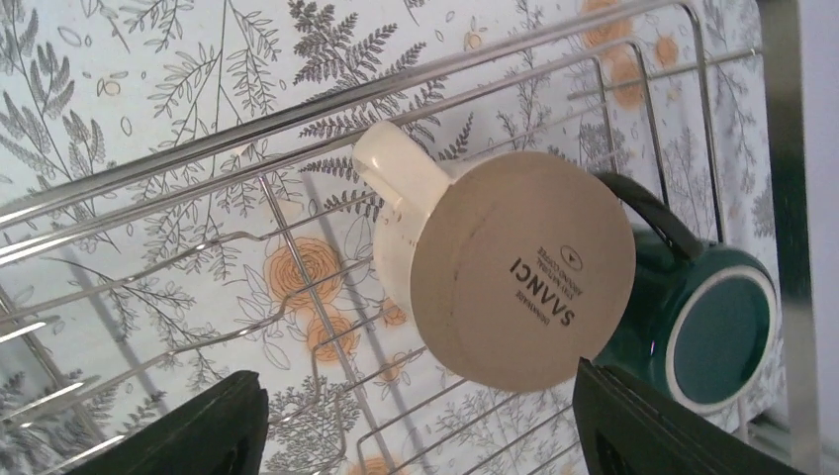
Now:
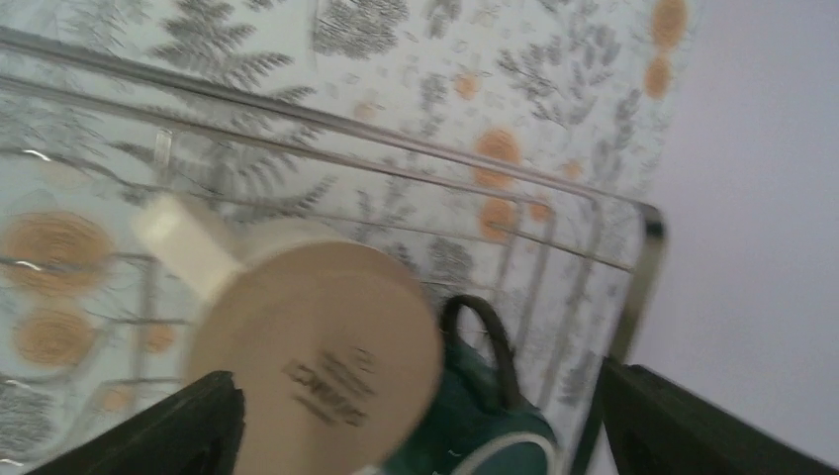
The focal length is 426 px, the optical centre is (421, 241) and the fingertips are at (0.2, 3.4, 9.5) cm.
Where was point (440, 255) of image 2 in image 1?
[590, 141]
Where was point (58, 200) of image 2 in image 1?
[290, 231]
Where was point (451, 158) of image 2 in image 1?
[560, 36]
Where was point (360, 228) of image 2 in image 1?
[512, 146]
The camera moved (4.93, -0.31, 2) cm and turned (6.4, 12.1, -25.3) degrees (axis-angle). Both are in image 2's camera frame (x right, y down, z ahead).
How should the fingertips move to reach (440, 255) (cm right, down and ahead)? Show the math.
In image 1: (590, 141)
Lens distortion: small
Corrected for the turn = (590, 141) rotated by (-6.4, -12.1, 25.3) degrees = (508, 250)
Disparity in x = 508 - 440 = 68 px
Pixels from centre = 508 - 421 = 87 px
Depth = (focal length * move right - pixels from centre * move ahead) / disparity = (426 * 4.93 - 87 * 2) / 68 = (2100.18 - 174) / 68 = 1926.18 / 68 = 28.3 cm
Right of the camera = (x - centre x) * depth / focal length = (440 - 421) * 28.3 / 426 = 1.3 cm
Down from the camera = (y - centre y) * depth / focal length = (255 - 241) * 28.3 / 426 = 0.9 cm
From the fingertips = (right, down, depth) - fingertips = (1.3, 0.9, 28.3) - (0.2, 3.4, 9.5) = (1.1, -2.5, 18.8) cm
Would the fingertips close on that exact spot? no
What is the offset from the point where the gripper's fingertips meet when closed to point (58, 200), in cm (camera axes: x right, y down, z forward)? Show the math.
In image 1: (290, 231)
Lens distortion: small
Corrected for the turn = (290, 231) rotated by (-6.4, -12.1, 25.3) degrees = (195, 198)
Disparity in x = 195 - 58 = 137 px
Pixels from centre = 195 - 421 = -226 px
Depth = (focal length * move right - pixels from centre * move ahead) / disparity = (426 * 4.93 - (-226) * 2) / 137 = (2100.18 - (-452)) / 137 = 2552.18 / 137 = 18.6 cm
Right of the camera ~ -16.0 cm
Down from the camera ~ -1.8 cm
From the fingertips = (right, down, depth) - fingertips = (-16.0, -1.8, 18.6) - (0.2, 3.4, 9.5) = (-16.2, -5.2, 9.1) cm
Would the fingertips close on that exact spot? no
